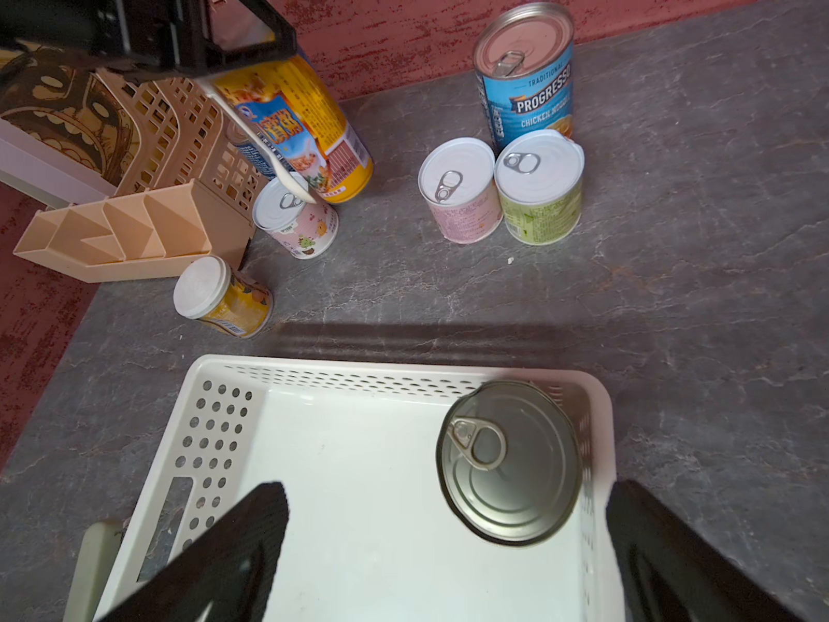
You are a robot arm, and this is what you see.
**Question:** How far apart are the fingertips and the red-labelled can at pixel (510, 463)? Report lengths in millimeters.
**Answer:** 93 mm.

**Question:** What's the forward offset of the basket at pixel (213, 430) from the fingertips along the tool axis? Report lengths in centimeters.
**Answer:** 17.2 cm.

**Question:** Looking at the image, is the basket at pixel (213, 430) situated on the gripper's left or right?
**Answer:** Left.

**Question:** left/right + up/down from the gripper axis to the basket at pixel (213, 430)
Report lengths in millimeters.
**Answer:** 210 mm left and 150 mm down.

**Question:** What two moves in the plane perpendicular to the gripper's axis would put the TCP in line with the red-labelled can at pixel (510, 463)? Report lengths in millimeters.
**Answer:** 34 mm right and 59 mm down.

